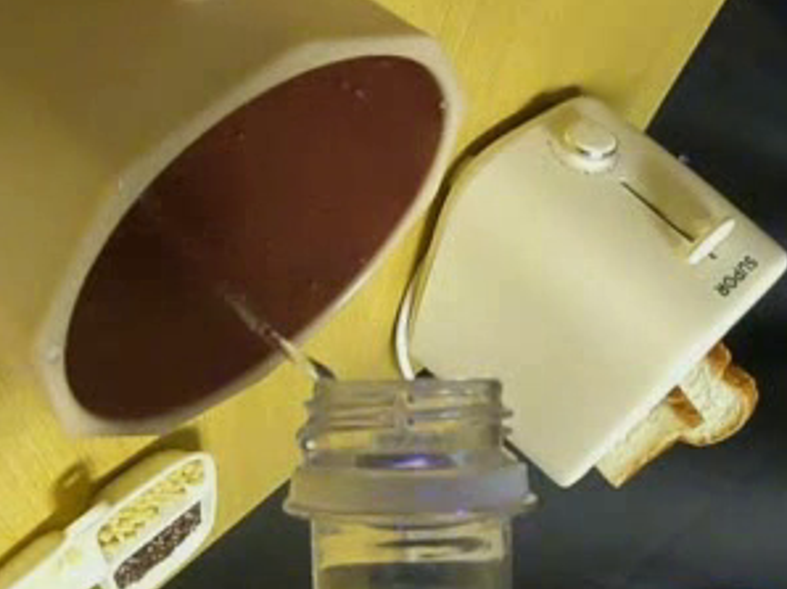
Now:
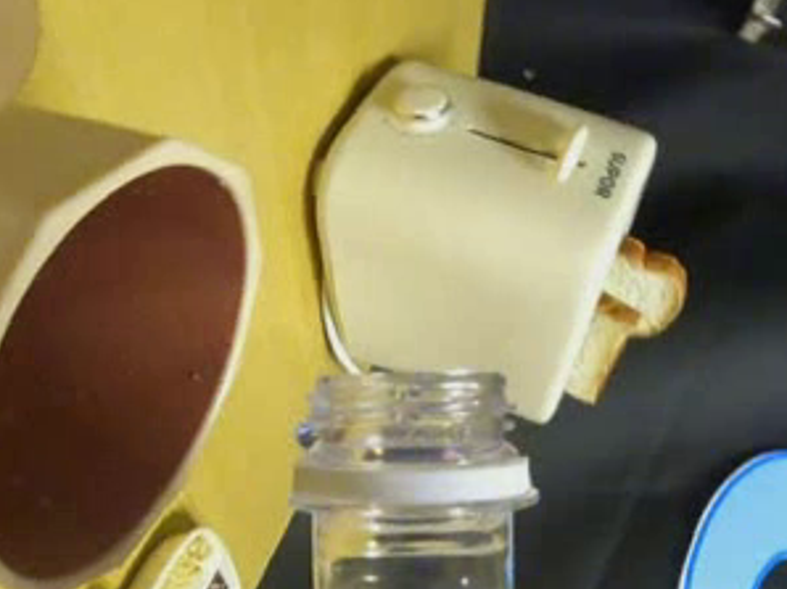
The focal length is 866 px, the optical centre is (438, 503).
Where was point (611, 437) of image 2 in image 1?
[611, 528]
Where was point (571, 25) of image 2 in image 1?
[744, 129]
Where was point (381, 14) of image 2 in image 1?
[588, 42]
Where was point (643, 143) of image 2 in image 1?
[776, 258]
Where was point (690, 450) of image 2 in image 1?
[679, 568]
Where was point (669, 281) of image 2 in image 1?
[740, 399]
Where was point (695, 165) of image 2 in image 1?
out of view
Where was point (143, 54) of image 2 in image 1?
out of view
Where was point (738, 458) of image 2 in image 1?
out of view
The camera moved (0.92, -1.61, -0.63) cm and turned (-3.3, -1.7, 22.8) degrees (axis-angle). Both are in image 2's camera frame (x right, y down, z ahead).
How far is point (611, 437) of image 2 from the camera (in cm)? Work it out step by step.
Same point in image 1: (611, 528)
Lens distortion: too large to triangulate
Depth ≈ 77.0 cm
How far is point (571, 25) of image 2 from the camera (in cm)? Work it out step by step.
Same point in image 1: (744, 129)
Lens distortion: too large to triangulate
Depth ≈ 87.6 cm
